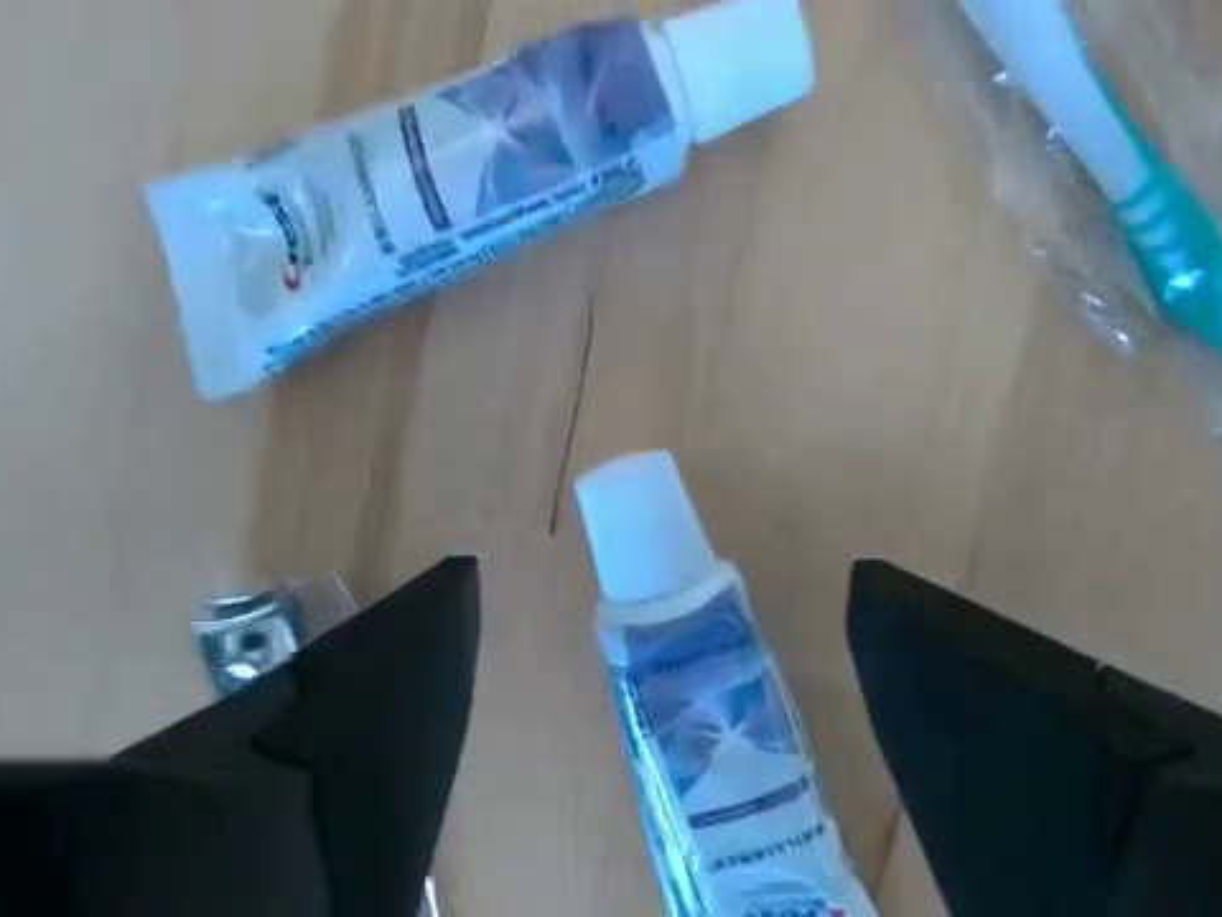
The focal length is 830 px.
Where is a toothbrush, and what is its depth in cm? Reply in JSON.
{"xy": [1172, 255], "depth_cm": 11.6}
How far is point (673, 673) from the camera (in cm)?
11.8
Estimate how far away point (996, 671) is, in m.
0.074
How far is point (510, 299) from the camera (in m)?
0.132
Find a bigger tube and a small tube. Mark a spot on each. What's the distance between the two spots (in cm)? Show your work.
Bigger tube: at (472, 166), depth ≈ 11.3 cm
Small tube: at (691, 676), depth ≈ 11.8 cm
Gap in the image plane ≈ 7.7 cm
Depth gap = 11.8 - 11.3 = 0.5 cm
Straight-line distance = sqrt(gap in the image plane^2 + depth gap^2) = sqrt(7.7^2 + 0.5^2) = 7.7 cm
